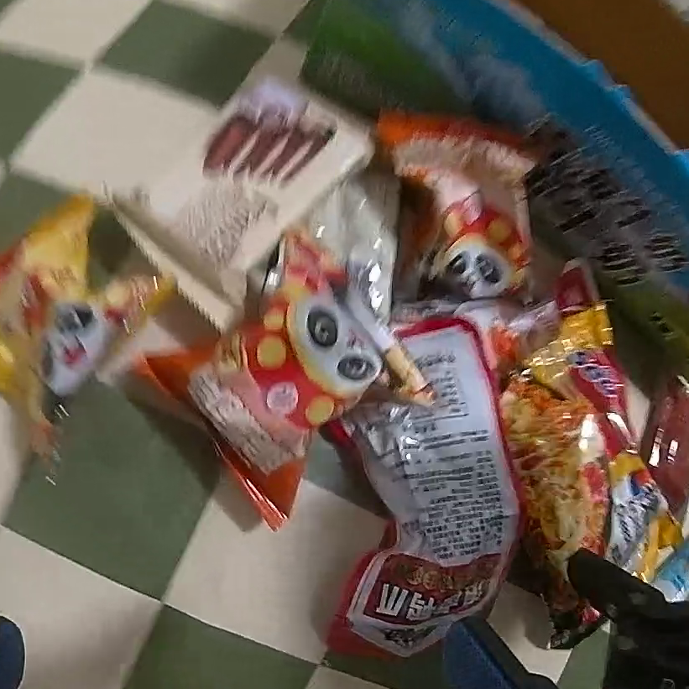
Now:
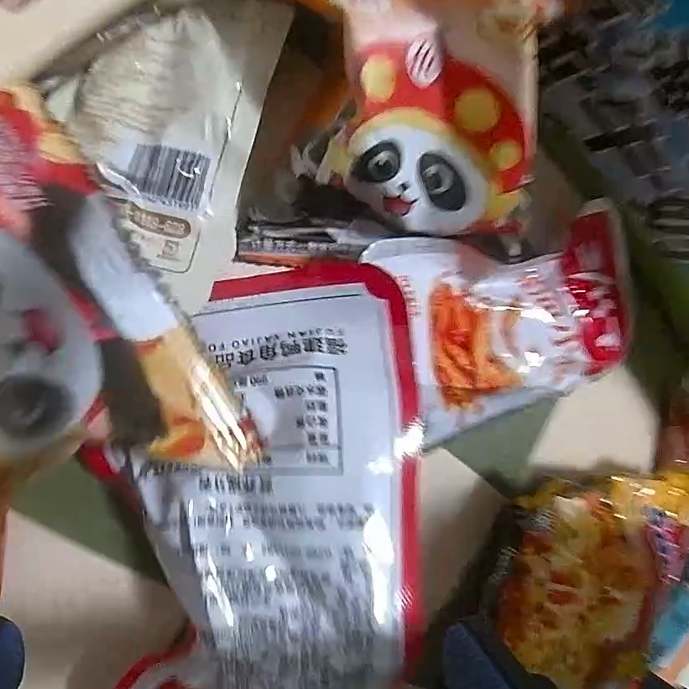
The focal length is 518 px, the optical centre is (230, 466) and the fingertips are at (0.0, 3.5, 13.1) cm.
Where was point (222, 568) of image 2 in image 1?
[418, 472]
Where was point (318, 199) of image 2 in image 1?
[429, 286]
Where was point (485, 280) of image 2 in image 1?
[515, 320]
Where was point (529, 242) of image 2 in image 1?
[536, 294]
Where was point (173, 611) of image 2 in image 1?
[376, 524]
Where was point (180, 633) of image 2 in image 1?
[381, 538]
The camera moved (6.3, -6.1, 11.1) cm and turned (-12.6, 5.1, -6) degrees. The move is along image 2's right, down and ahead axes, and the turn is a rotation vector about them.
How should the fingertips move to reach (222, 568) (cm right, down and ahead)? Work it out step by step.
In image 1: (418, 472)
Lens distortion: small
Corrected for the turn = (418, 472) rotated by (12.6, -5.1, 6) degrees = (374, 375)
Disparity in y = 375 − 568 = -193 px
Pixels from centre = 375 − 466 = -91 px
Depth = (focal length × move down − pixels from centre × move ahead) / disparity = (518 × (-6.1) − (-91) × 11.1) / (-193) = (-3159.8 − (-1010.1)) / (-193) = -2149.7 / (-193) = 11.1 cm
Right of the camera = (x − centre x) × depth / focal length = (222 − 230) × 11.1 / 518 = -0.2 cm
Down from the camera = (y − centre y) × depth / focal length = (568 − 466) × 11.1 / 518 = 2.2 cm
Offset = (right, down, depth) − fingertips = (-0.2, 2.2, 11.1) − (0.0, 3.5, 13.1) = (-0.2, -1.3, -2.0) cm
If I closed now, would that point be between the fingertips? maybe
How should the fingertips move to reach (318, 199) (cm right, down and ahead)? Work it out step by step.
In image 1: (429, 286)
Lens distortion: too large to triangulate
Depth ≈ 11.1 cm
Right of the camera ≈ 2.1 cm
Down from the camera ≈ -6.4 cm
Offset = (right, down, depth) − fingertips = (2.1, -6.4, 11.1) − (0.0, 3.5, 13.1) = (2.1, -9.9, -2.0) cm
If I closed now, would that point be between the fingertips? no
